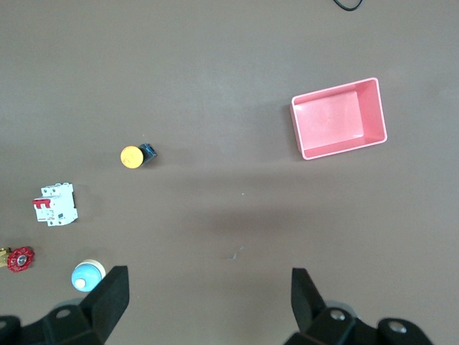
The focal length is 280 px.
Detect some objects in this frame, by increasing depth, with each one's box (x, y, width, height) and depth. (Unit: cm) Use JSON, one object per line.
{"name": "white circuit breaker", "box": [33, 183, 44, 43], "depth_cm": 52.1}
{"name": "pink plastic bin", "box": [290, 78, 97, 82], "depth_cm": 52.8}
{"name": "brass valve with red handwheel", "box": [0, 247, 34, 25], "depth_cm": 55.7}

